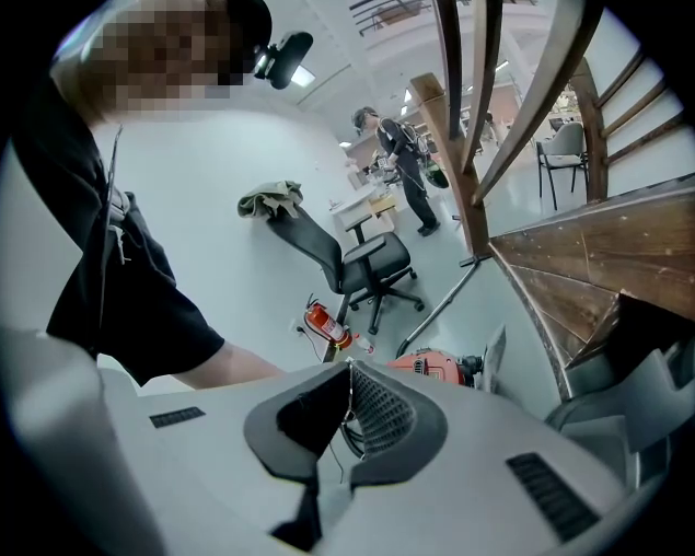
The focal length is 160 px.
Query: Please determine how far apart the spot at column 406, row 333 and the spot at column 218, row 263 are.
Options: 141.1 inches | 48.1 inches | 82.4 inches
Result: 48.1 inches
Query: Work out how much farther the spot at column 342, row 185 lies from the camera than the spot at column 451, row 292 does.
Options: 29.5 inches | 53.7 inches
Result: 53.7 inches
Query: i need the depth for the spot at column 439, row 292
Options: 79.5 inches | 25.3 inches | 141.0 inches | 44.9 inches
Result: 44.9 inches
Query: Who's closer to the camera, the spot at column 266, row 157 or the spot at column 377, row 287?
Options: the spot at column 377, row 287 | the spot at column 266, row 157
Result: the spot at column 377, row 287
